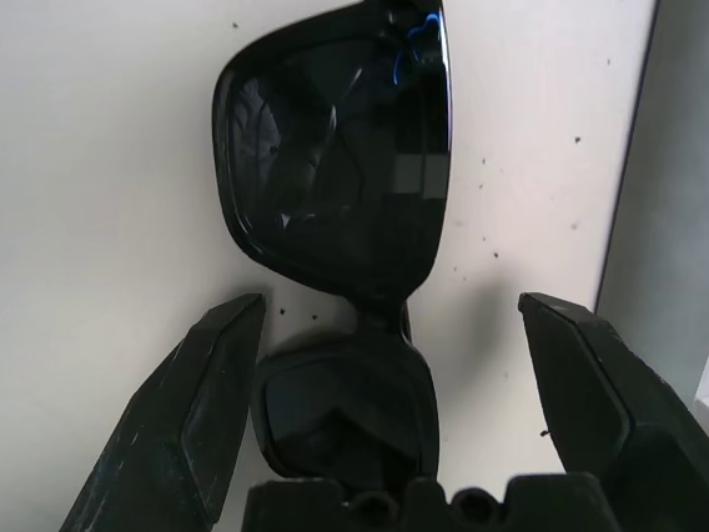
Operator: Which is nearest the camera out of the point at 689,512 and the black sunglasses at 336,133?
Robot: The point at 689,512
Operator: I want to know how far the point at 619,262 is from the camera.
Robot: 15.2cm
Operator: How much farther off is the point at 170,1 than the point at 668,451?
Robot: 2.6cm
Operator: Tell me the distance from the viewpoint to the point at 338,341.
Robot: 13.3cm
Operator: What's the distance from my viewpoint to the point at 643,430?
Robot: 7.8cm
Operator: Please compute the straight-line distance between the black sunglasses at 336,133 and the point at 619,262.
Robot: 9.9cm
